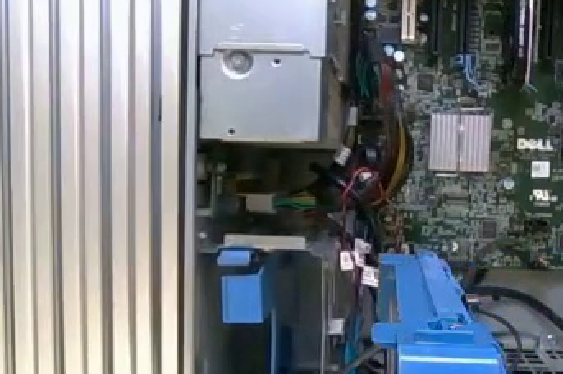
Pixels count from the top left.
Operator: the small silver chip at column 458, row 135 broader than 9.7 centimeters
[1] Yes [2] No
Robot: [2]
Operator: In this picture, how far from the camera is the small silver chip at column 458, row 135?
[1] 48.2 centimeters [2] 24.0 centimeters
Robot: [1]
